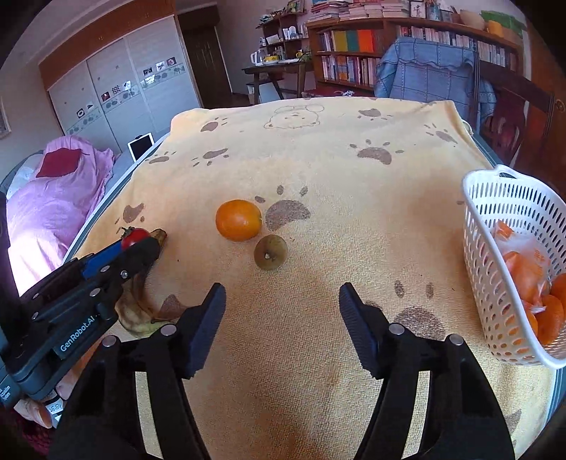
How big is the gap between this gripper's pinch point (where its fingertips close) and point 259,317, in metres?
0.04

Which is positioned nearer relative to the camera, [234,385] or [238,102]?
[234,385]

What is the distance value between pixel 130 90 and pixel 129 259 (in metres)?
3.71

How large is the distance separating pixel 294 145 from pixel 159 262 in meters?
0.23

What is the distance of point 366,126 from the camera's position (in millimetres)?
306

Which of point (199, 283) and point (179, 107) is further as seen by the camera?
point (179, 107)

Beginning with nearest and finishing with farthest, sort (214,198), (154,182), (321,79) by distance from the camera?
(214,198)
(154,182)
(321,79)

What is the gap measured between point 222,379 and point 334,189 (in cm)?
20.5

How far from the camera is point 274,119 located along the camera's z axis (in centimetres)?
36.9

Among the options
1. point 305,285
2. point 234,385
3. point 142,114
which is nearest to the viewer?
point 234,385

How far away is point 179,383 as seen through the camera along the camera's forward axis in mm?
50

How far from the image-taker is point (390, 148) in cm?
25.4

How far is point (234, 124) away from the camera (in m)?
0.39

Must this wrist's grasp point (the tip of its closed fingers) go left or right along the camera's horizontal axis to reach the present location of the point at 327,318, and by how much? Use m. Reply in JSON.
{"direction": "right", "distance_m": 0.032}

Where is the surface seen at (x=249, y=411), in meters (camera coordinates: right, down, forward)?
(-0.020, 0.118, 0.106)

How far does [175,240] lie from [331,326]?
7.10 inches

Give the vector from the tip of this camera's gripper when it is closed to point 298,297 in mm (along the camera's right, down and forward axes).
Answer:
(12, 13, 29)

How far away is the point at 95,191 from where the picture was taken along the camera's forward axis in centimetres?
118.0

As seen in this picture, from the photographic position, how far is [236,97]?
13.030ft

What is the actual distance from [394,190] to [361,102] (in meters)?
0.28

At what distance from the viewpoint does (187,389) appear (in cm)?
11.9

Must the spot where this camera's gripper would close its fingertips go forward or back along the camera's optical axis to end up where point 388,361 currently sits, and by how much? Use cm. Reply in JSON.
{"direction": "back", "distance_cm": 7.6}

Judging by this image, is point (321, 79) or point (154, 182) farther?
point (321, 79)

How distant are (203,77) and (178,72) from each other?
6.473 ft

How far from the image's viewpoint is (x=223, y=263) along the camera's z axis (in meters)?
0.19

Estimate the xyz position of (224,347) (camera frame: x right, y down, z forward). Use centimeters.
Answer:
(-4.1, 8.5, 14.1)

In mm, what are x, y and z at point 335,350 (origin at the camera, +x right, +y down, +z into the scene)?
(37, 79, 127)
